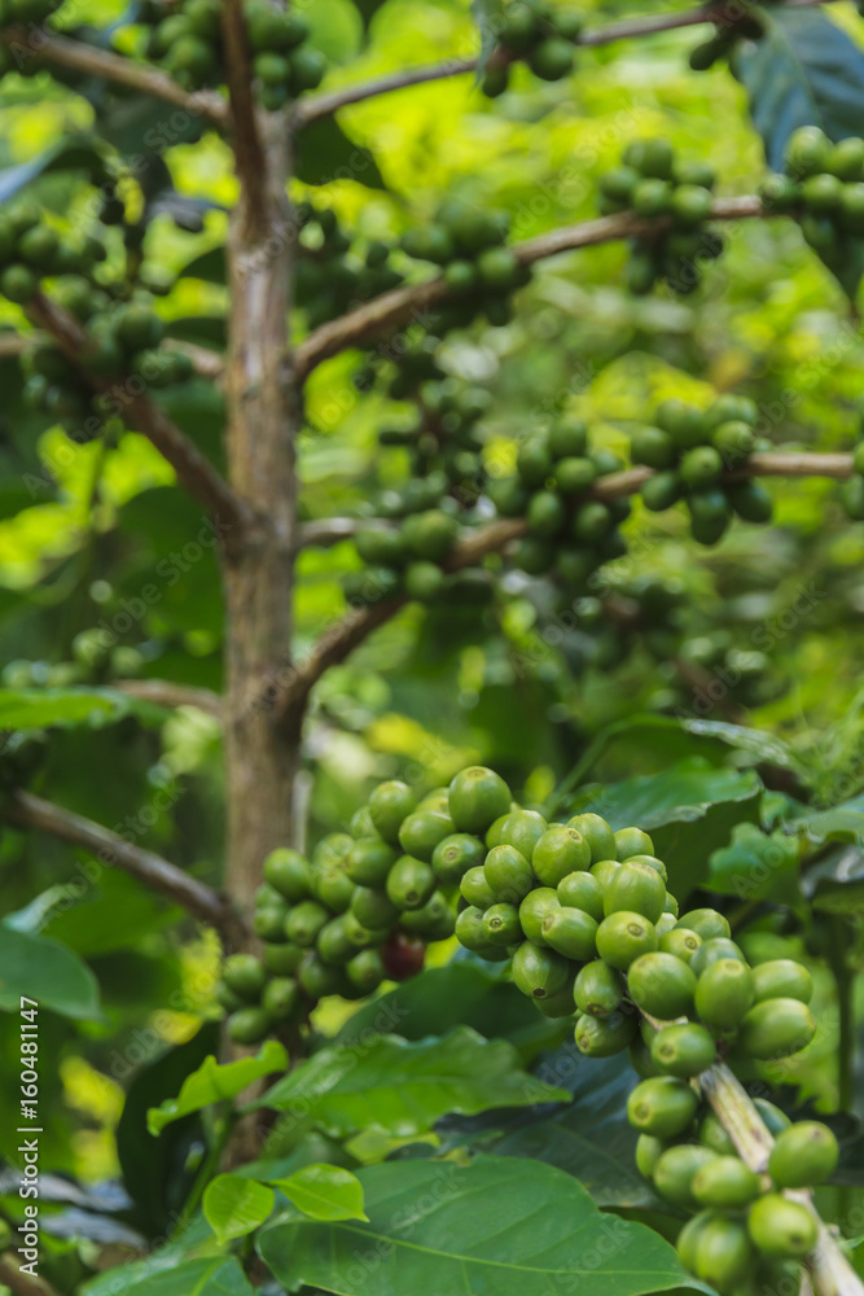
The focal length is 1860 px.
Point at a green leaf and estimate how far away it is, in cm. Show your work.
Position in the image: (406, 1084)
Endpoints: (253, 1104), (566, 1091)
Span in pixels = sqrt((566 - 253)^2 + (1104 - 1091)^2) = 313 px
True span: about 7.9 cm
Distance from the camera = focal length * true span / span in pixels = 1860 * 7.9 / 313 = 46.9 cm
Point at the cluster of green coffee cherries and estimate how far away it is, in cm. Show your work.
Position in the image: (669, 204)
Endpoints: (647, 139), (683, 294)
Span in pixels = sqrt((683 - 647)^2 + (294 - 139)^2) = 159 px
True span: about 4.8 cm
Distance from the camera = focal length * true span / span in pixels = 1860 * 4.8 / 159 = 56.2 cm
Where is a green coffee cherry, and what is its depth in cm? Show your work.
Position in the image: (776, 1028)
Endpoints: (740, 1037), (814, 1021)
Span in pixels = sqrt((814 - 740)^2 + (1037 - 1021)^2) = 76 px
True span: about 1.5 cm
Distance from the camera = focal length * true span / span in pixels = 1860 * 1.5 / 76 = 36.7 cm
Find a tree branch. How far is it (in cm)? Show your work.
Position in the image: (438, 289)
Endpoints: (294, 351), (753, 196)
Span in pixels = sqrt((753 - 294)^2 + (351 - 196)^2) = 484 px
True span: about 15.0 cm
Distance from the camera = focal length * true span / span in pixels = 1860 * 15.0 / 484 = 57.6 cm
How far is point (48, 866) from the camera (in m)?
0.674
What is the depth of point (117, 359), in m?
0.554
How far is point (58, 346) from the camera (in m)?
0.566
